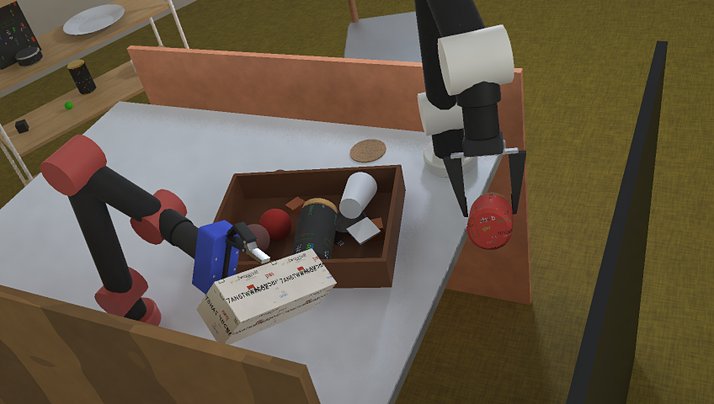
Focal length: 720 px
### Distance of the coaster located at (368,151) from camera < 3.3 m? Return a boolean.
true

### Which is the far one, the block located at (295,205) or the surface at (333,114)? Reply in plain English.
The surface at (333,114) sits farther back.

### Compute the depth of the jar located at (317,228) in camera coordinates. Reply in plain English.
About 1.48 m.

